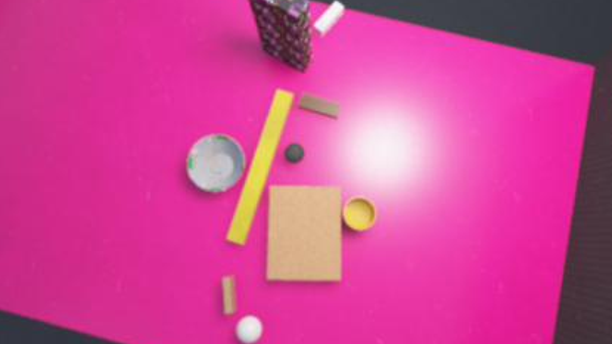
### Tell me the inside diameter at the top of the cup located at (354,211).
5.4 centimetres

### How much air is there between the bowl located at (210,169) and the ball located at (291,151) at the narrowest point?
7.4 centimetres

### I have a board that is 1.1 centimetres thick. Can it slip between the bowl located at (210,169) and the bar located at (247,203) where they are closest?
Yes

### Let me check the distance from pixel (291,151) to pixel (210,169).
16.4 centimetres

